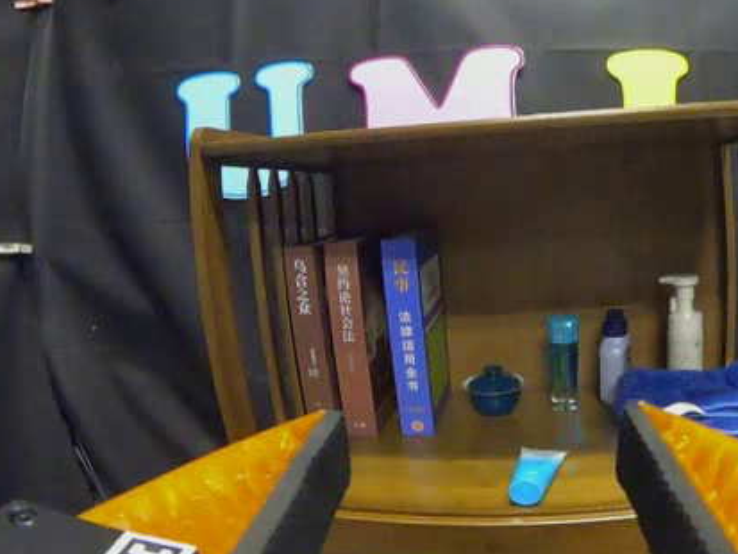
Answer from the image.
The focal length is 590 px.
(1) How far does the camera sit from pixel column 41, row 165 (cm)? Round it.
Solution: ~125 centimetres.
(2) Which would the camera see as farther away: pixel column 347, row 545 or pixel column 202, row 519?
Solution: Pixel column 347, row 545.
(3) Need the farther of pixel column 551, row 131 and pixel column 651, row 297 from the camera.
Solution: Pixel column 651, row 297.
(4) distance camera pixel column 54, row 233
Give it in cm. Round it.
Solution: ~127 centimetres.
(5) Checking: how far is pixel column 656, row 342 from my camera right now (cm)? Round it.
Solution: ~72 centimetres.
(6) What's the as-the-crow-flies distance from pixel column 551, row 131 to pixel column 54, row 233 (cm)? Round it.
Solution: ~123 centimetres.
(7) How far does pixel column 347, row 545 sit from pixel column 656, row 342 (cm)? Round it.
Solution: ~50 centimetres.
